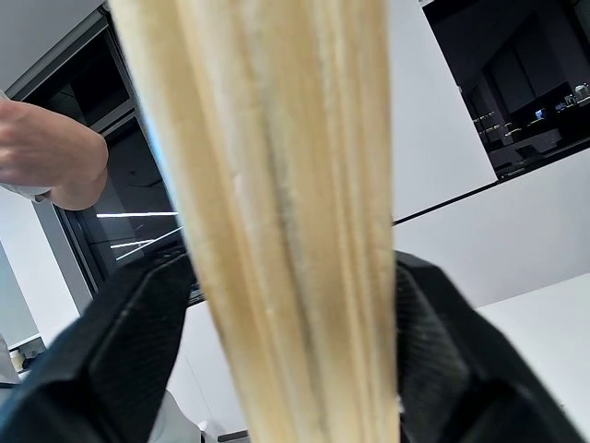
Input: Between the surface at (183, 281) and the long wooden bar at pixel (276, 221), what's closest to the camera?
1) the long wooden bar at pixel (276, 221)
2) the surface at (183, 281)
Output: 1
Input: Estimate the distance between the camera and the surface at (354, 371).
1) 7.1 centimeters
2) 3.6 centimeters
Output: 1
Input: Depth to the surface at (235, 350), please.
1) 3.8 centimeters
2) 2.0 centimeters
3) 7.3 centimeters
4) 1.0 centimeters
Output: 3
